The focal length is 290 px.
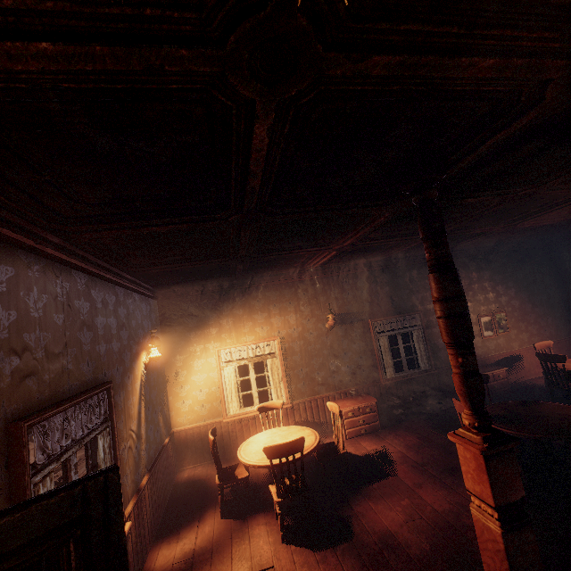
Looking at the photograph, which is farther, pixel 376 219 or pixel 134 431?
pixel 134 431

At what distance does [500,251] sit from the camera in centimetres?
859

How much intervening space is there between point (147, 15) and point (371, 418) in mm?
7208

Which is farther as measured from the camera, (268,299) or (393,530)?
(268,299)

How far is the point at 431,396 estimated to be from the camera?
754cm

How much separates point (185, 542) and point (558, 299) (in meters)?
11.5

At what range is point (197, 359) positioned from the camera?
661 centimetres

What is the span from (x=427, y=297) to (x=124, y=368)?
7.45 meters

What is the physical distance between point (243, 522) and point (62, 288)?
13.3 feet

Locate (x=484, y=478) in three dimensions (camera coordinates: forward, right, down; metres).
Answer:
(2.17, 1.52, 1.47)

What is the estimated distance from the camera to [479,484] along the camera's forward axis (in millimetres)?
2230

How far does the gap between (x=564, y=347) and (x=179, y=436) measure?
1104cm

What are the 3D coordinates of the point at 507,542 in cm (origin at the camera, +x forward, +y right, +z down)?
(209, 162, 188)

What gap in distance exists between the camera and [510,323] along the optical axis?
8.39 metres

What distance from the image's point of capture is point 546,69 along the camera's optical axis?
1.57 m

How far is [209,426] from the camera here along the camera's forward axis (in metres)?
6.41

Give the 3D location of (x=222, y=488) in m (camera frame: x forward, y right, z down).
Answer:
(4.48, -0.99, 3.18)

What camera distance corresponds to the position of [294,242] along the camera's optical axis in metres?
4.29

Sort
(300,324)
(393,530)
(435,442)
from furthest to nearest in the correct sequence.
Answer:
(300,324)
(435,442)
(393,530)

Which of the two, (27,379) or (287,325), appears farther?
(287,325)

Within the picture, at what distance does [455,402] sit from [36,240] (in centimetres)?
552

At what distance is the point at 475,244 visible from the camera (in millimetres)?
7691

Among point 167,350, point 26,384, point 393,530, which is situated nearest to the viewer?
point 26,384
